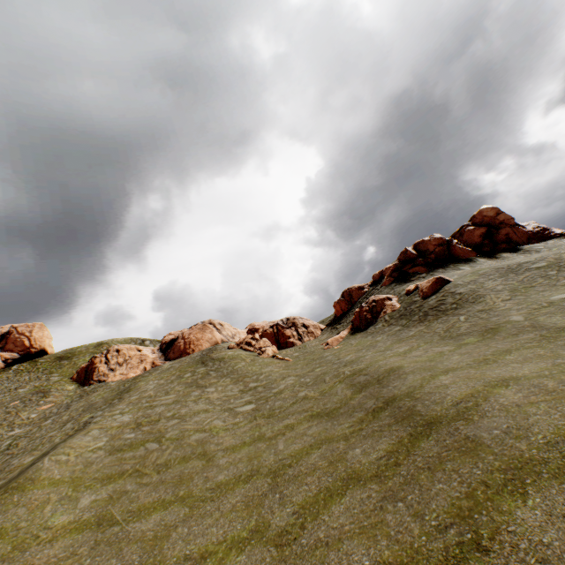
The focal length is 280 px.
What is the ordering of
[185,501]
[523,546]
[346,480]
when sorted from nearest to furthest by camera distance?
[523,546] < [346,480] < [185,501]

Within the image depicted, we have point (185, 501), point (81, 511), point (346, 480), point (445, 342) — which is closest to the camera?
point (346, 480)

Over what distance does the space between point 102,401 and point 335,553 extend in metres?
32.3

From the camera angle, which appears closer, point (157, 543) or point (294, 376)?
point (157, 543)

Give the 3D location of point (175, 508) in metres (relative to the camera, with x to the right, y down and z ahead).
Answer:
(-3.85, 8.13, 10.15)

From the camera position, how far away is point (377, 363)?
57.8 ft

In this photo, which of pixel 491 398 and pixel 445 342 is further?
pixel 445 342

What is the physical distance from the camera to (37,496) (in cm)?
1250

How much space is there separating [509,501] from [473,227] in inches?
1739

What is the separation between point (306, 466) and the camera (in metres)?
9.99

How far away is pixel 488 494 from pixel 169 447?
49.6ft

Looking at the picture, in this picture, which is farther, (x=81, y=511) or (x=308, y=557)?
(x=81, y=511)

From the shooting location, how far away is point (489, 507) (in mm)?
5352

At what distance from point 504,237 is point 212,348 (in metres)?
43.6

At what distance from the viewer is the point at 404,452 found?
818 cm

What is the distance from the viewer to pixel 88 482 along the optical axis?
1341 cm

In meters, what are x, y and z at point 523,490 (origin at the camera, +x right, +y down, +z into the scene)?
(4.58, 3.96, 5.38)

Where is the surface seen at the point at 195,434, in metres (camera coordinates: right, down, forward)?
(-5.09, 8.91, 16.53)

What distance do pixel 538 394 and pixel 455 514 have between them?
14.8ft

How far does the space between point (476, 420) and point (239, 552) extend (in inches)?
286

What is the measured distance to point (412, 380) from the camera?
41.1 ft

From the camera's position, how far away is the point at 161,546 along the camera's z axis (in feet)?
27.8

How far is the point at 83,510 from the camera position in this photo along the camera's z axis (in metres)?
11.4
